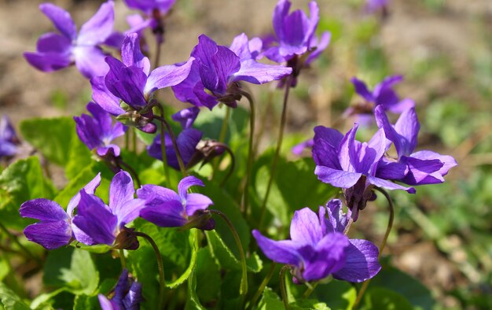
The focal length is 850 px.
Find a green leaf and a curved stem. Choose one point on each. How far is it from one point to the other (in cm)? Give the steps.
Green leaf: pixel (291, 187), depth ≈ 22.2 cm
Curved stem: pixel (277, 150), depth ≈ 21.1 cm
Offset across the image ≈ 1.1 cm
Depth offset = 22.2 - 21.1 = 1.1 cm
Straight-line distance = √(offset across the image² + depth offset²) = √(1.1² + 1.1²) = 1.6 cm
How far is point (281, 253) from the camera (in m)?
0.162
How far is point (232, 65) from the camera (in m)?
0.178
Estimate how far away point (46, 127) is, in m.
0.237
